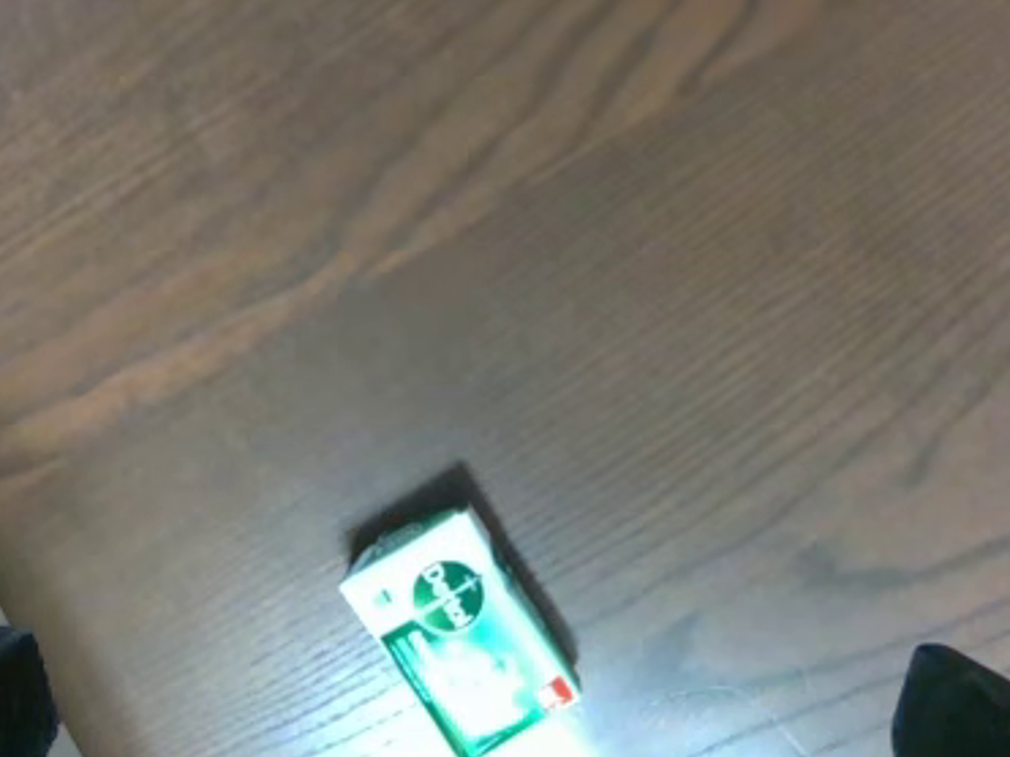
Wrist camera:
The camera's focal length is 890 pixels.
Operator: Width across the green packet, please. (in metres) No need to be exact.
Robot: Roughly 0.05 m.
